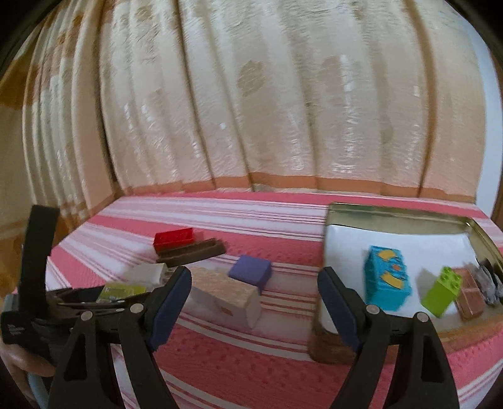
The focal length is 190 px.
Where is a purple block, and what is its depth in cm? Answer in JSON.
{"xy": [251, 271], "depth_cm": 20.6}
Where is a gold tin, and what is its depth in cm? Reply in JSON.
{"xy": [393, 214], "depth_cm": 23.0}
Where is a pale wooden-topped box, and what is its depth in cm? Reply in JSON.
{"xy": [226, 296], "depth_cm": 15.1}
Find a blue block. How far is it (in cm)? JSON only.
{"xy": [387, 280], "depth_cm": 13.8}
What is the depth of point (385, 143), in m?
0.328
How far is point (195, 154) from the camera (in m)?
0.436
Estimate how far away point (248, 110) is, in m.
0.383
